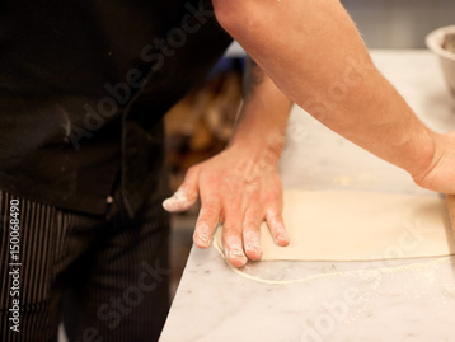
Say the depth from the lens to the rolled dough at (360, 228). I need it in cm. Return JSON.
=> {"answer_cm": 112.7}
